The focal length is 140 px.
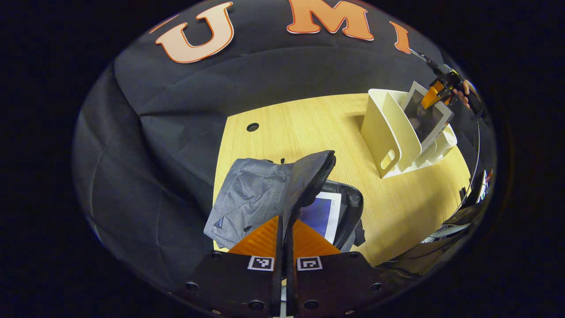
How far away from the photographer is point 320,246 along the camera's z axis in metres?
0.082

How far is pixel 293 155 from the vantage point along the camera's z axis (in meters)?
0.476

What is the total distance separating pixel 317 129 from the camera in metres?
0.525

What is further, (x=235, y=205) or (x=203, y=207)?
(x=203, y=207)

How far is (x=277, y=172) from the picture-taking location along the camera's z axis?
39.1 centimetres

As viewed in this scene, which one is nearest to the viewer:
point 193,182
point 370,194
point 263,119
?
point 370,194

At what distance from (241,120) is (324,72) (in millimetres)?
473

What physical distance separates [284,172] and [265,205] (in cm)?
11.3

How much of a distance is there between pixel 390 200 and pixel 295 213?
0.396m

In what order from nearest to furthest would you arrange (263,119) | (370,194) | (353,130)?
(370,194)
(353,130)
(263,119)

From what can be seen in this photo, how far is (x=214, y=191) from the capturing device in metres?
0.448

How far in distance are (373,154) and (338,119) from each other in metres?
0.233

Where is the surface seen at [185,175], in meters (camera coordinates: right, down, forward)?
(-0.600, 0.093, 0.723)

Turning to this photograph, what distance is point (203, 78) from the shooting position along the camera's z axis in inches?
16.57

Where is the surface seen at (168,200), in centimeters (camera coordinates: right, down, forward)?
(-56.9, 21.9, 51.2)

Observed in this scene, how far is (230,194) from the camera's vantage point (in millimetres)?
387

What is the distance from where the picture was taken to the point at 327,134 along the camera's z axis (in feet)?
1.645

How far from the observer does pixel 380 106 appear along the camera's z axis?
375mm

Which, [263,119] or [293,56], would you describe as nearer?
[293,56]

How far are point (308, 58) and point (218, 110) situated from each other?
502mm

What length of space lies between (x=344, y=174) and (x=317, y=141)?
0.544 ft

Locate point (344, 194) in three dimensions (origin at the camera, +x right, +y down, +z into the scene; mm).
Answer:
(164, 97, 338)

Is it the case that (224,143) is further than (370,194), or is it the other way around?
(224,143)
